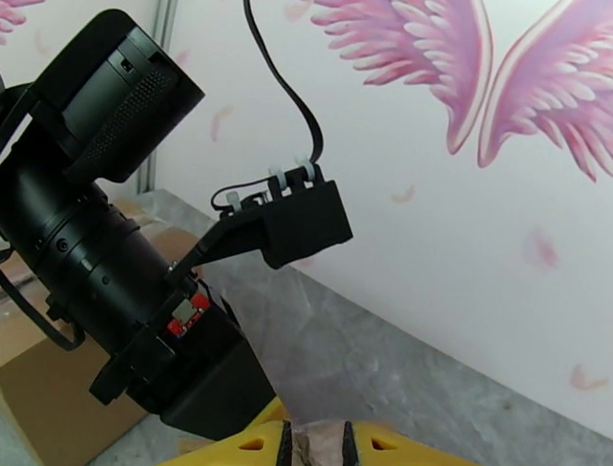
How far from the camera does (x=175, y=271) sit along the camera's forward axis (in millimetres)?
175

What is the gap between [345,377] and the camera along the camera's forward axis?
0.471 metres

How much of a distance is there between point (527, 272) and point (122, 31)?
1.613 ft

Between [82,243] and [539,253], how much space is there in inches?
18.81

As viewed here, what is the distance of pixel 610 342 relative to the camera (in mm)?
396

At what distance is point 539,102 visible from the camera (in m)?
0.394

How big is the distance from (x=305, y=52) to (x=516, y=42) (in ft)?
0.990

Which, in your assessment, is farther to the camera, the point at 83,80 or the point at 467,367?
the point at 467,367

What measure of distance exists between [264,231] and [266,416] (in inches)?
3.56

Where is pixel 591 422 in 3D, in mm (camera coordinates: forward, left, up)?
(423, -420, -281)

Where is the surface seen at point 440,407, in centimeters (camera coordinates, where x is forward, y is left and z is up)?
(44.9, -16.6, -21.7)

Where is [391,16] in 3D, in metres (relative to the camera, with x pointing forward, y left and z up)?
(0.466, -0.111, 0.285)

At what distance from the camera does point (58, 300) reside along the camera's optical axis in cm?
15.6

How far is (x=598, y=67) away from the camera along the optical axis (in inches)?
13.27

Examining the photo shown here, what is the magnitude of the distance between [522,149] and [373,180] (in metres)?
0.208

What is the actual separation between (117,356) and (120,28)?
0.130 metres

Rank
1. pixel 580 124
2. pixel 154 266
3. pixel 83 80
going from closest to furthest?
pixel 83 80 → pixel 154 266 → pixel 580 124

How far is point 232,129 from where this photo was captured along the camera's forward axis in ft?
2.182

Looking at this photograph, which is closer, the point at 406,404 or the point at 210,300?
the point at 210,300

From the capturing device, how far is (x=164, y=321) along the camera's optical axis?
147mm

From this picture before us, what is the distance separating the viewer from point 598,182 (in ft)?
1.228

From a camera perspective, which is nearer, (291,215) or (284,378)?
(291,215)

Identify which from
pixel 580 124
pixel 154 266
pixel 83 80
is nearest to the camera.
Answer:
pixel 83 80
